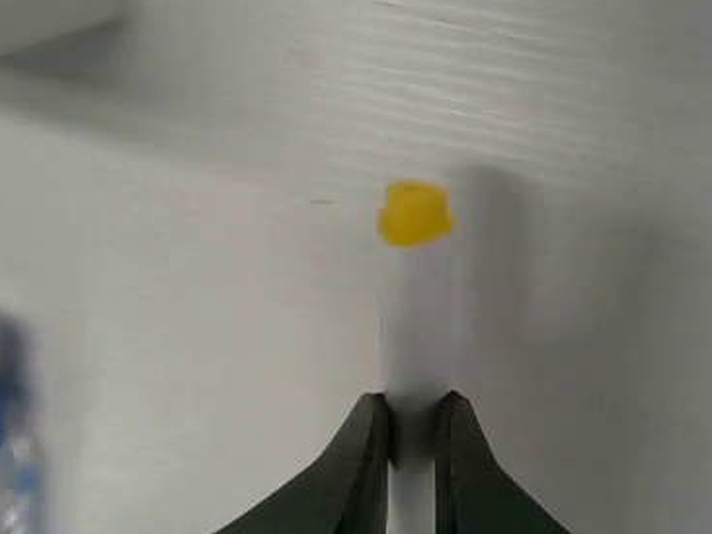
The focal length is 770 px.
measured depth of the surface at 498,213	0.154 meters.
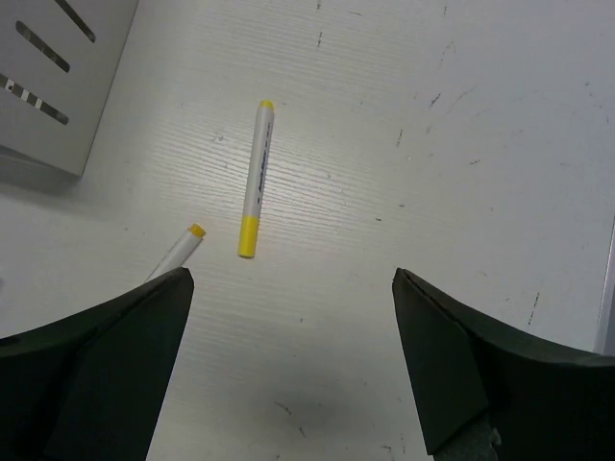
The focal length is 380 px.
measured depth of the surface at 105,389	0.088 meters.
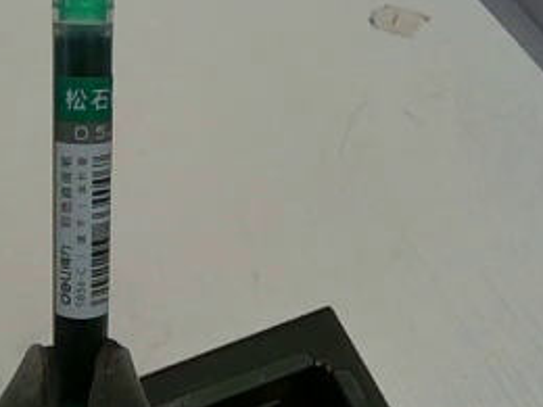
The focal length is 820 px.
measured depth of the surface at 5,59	0.462 meters.
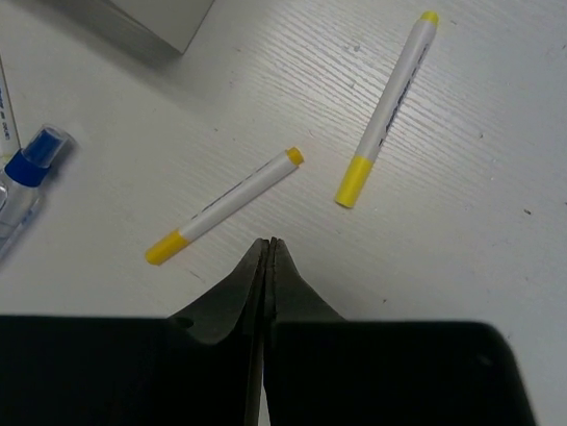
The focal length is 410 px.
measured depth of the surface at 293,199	0.258 meters.
